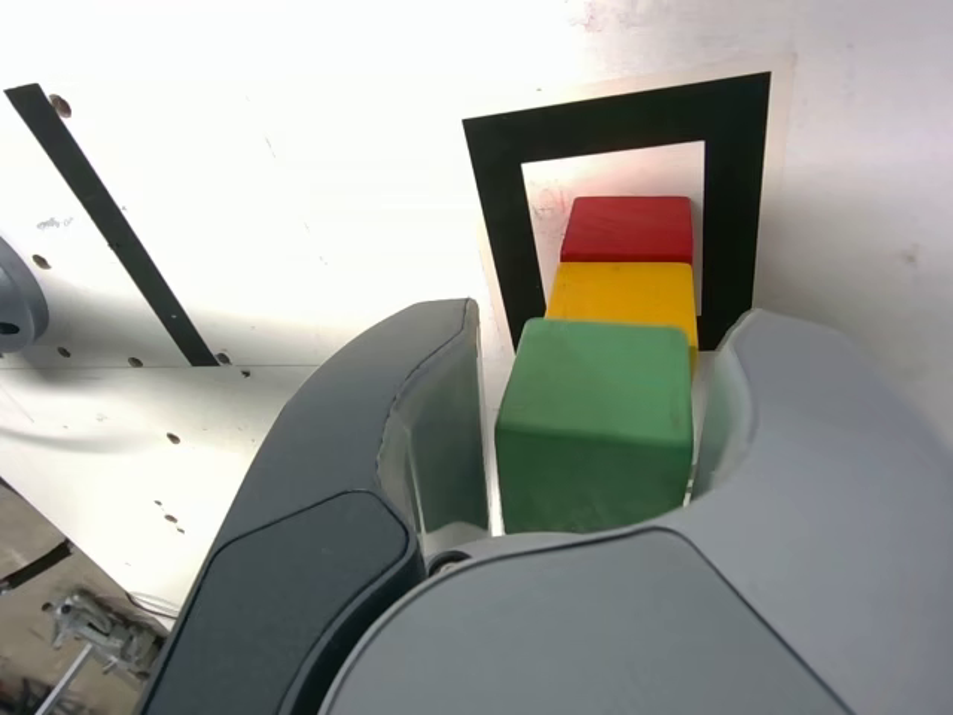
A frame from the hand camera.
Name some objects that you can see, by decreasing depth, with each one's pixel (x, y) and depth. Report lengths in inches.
1. red block: [599, 228], 7.4 in
2. yellow block: [658, 294], 6.3 in

